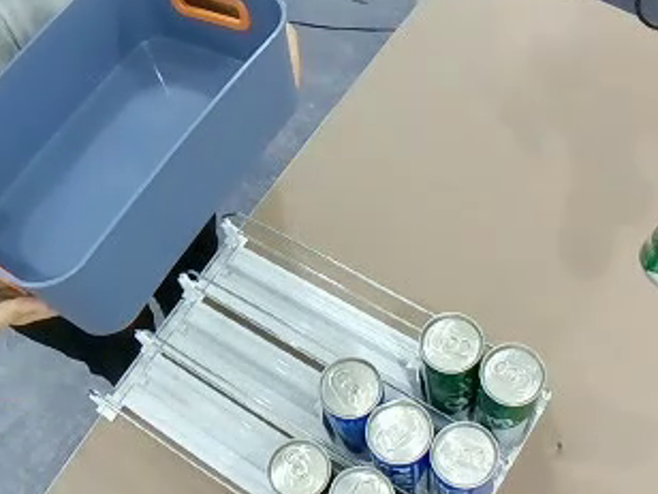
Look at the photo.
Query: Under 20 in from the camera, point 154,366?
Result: no
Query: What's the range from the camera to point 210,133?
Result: 21.4 in
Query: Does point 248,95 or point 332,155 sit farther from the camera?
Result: point 332,155
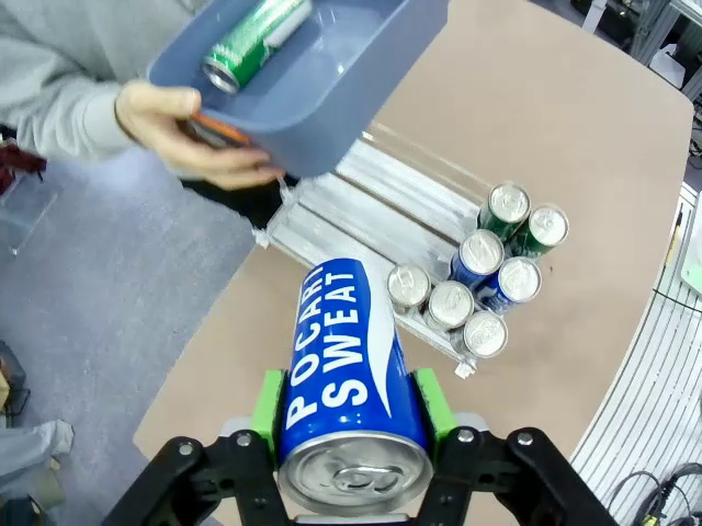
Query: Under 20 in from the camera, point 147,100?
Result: yes
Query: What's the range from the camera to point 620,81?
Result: 24.4 in
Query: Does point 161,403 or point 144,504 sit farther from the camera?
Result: point 161,403
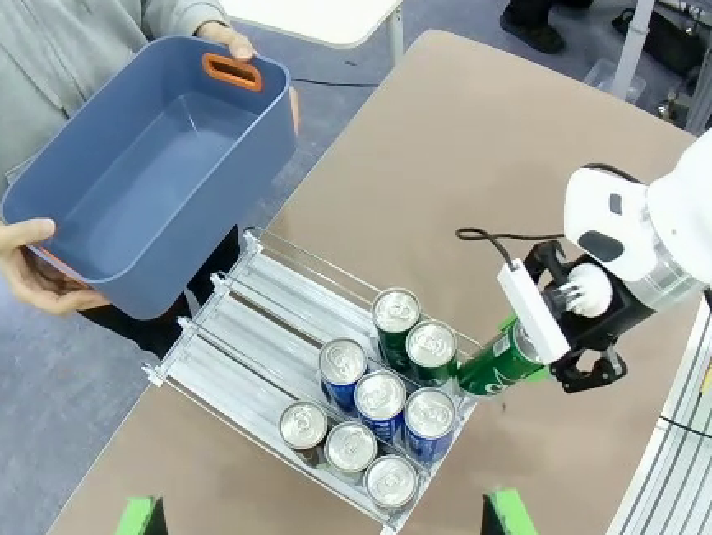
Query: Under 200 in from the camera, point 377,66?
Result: yes
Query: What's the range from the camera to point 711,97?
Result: 63.3 in
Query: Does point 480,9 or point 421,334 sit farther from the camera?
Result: point 480,9
